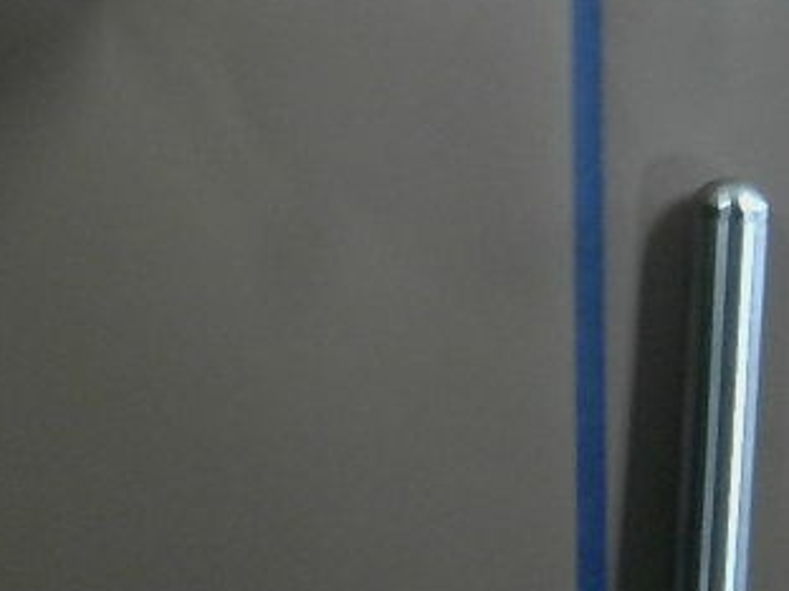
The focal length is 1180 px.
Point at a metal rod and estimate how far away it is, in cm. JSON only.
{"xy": [714, 551], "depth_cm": 36.9}
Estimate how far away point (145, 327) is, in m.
0.371
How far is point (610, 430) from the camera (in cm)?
37.5
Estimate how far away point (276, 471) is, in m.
0.374
